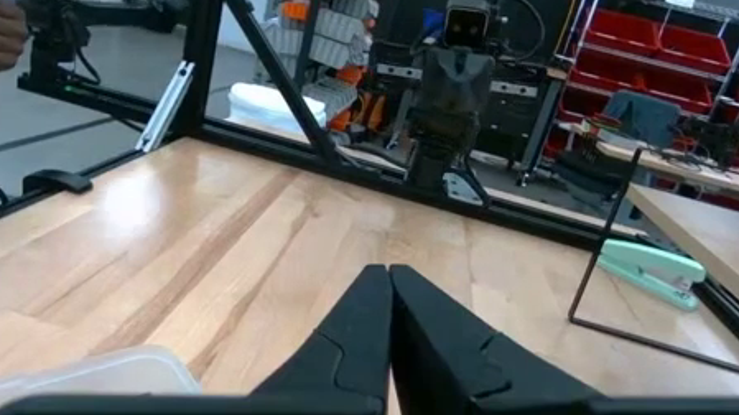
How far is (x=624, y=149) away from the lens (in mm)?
2352

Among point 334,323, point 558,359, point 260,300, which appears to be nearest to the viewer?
point 334,323

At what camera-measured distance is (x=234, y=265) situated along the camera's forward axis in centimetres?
46.2

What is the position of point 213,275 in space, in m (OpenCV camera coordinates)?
(-0.131, 0.057, 0.439)

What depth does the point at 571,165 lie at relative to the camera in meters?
3.292

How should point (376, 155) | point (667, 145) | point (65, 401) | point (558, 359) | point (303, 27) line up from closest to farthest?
point (65, 401) → point (558, 359) → point (376, 155) → point (303, 27) → point (667, 145)

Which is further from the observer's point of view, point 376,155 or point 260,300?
point 376,155

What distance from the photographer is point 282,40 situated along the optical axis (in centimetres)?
247.2

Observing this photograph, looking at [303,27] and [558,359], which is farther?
[303,27]

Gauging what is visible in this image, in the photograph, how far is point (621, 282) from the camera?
664mm

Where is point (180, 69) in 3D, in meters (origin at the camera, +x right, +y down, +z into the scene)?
(-0.263, -0.190, 0.715)

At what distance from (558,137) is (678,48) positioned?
95.7 cm

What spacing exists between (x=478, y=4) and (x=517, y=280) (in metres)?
0.299

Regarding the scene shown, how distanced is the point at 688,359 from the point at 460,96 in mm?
332

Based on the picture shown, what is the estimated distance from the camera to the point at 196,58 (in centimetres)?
71.7

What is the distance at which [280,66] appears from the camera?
0.720 m

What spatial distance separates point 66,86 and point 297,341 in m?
0.631

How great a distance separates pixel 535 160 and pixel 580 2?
3.631 ft

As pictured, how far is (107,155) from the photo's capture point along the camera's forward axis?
24.67 inches

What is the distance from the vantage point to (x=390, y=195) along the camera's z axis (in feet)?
2.477

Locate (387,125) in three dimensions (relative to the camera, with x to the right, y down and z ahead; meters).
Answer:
(0.129, -0.612, 4.000)

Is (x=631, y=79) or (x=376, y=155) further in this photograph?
(x=631, y=79)

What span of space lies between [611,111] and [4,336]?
3.524 m
